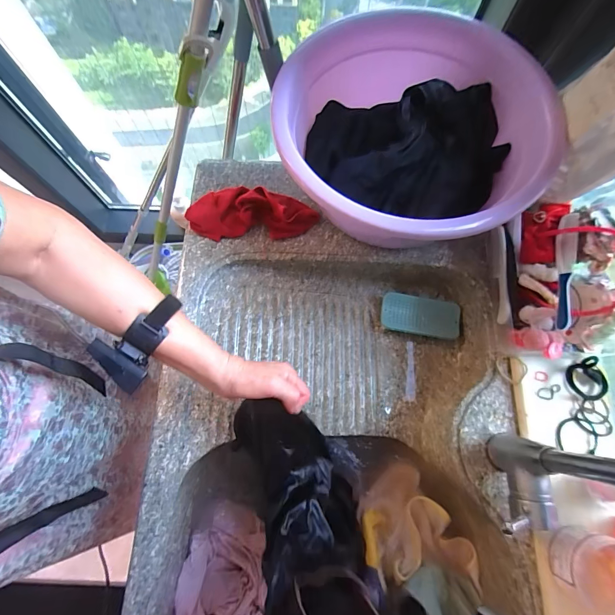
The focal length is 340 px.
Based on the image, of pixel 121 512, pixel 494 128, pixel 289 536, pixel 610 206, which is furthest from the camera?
pixel 121 512

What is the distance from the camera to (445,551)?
21.70 inches

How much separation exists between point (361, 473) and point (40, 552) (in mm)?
468

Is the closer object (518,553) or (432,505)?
(518,553)

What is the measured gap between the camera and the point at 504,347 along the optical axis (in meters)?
0.520

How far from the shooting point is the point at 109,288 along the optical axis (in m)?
0.349

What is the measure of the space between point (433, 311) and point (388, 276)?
0.328 ft

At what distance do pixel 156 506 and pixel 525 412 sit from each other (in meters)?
0.526

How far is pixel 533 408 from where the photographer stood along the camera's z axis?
19.06 inches

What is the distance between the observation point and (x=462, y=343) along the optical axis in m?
0.616

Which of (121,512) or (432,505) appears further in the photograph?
(121,512)

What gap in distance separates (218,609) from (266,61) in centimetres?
81.6

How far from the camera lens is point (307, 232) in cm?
58.5

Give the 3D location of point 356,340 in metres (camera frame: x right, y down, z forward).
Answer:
(0.087, 0.060, 0.609)

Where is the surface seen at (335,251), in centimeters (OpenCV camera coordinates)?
(4.7, -9.4, 57.6)

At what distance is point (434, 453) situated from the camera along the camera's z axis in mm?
534

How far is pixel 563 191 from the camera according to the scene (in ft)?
1.563

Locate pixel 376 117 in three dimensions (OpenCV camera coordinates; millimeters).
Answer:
(112, -310, 557)

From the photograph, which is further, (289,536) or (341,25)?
(341,25)

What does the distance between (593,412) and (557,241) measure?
24.8cm

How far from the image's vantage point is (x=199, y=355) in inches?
15.22

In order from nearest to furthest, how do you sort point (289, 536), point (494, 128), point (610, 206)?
1. point (289, 536)
2. point (610, 206)
3. point (494, 128)

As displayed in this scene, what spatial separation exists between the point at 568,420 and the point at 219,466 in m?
0.537
